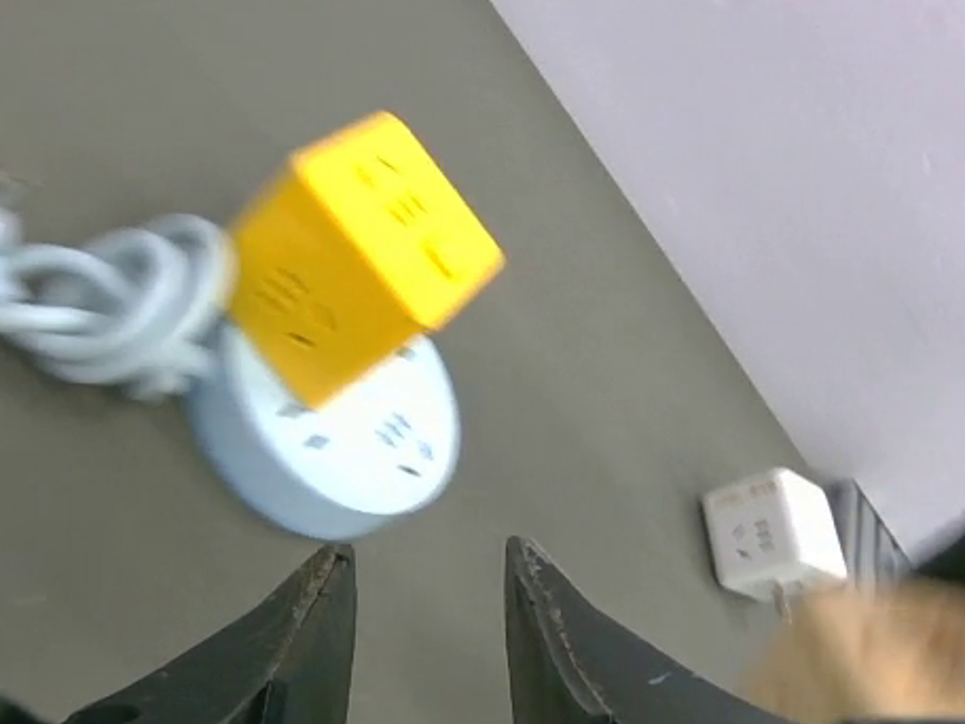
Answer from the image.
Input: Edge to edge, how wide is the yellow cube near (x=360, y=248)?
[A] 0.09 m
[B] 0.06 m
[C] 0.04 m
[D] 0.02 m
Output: [B] 0.06 m
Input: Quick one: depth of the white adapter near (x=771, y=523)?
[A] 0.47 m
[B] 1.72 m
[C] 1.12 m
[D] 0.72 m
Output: [A] 0.47 m
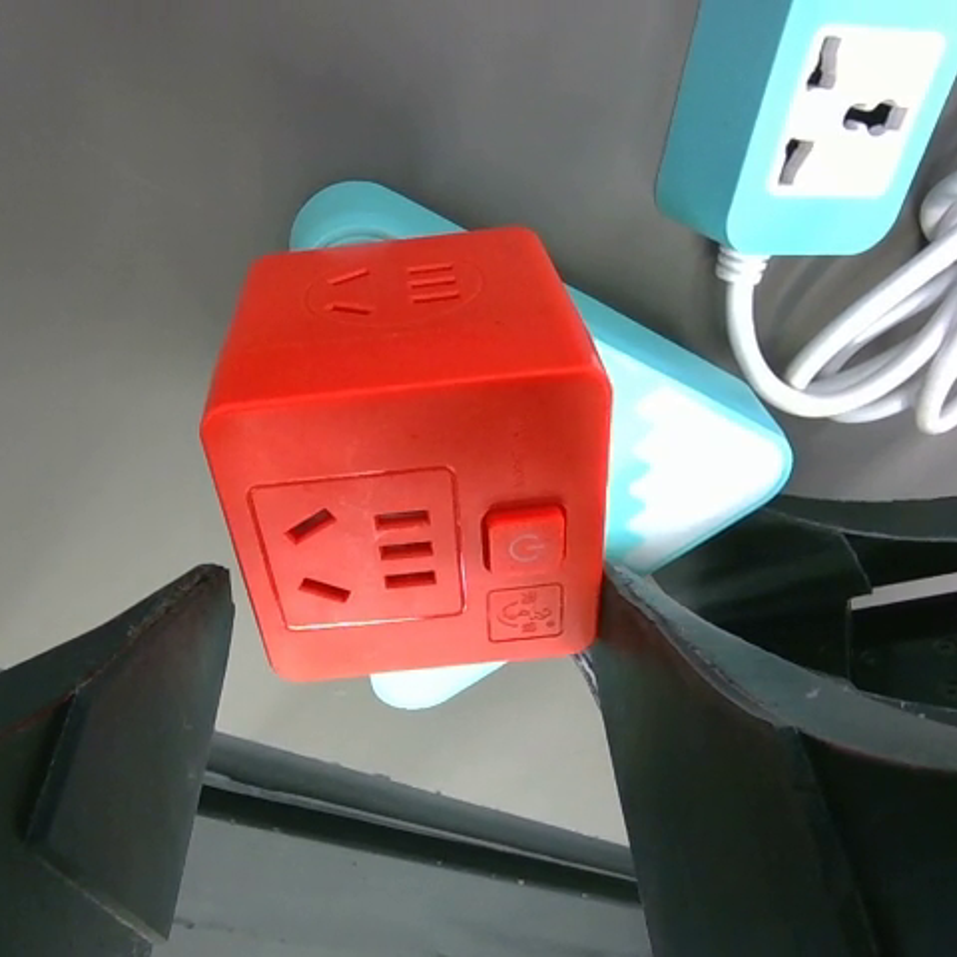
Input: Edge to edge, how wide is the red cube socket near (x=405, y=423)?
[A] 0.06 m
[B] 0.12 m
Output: [A] 0.06 m
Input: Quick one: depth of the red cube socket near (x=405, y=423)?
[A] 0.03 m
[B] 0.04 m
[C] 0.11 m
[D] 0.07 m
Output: [C] 0.11 m
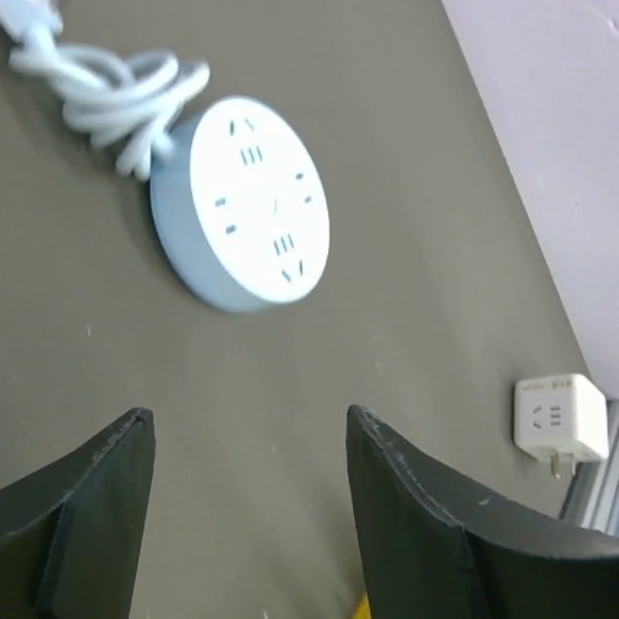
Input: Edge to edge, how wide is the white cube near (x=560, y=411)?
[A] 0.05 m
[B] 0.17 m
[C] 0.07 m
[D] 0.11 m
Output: [C] 0.07 m
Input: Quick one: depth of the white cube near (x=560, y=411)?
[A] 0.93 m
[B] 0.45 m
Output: [B] 0.45 m
